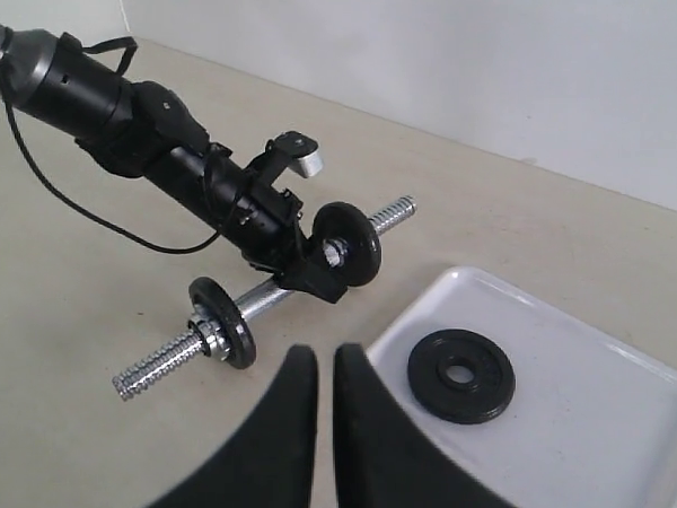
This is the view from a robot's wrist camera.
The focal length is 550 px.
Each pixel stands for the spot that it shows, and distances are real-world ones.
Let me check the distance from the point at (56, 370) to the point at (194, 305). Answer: Roughly 6.1 inches.
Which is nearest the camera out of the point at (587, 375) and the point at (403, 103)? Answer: The point at (587, 375).
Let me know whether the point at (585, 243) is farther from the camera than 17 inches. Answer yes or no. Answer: Yes.
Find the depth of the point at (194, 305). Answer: Roughly 19.9 inches.
